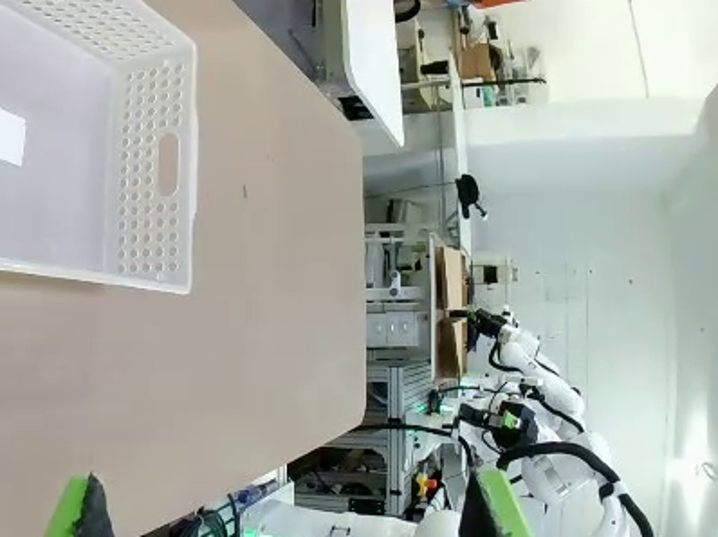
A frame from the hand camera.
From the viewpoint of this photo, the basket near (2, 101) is 1.3 feet away.
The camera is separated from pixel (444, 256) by 8.9 feet.
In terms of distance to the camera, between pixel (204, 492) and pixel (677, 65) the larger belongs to pixel (677, 65).
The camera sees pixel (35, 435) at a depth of 1.3 feet.
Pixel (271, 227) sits 2.8 feet from the camera.
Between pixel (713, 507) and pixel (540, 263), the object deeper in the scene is pixel (540, 263).
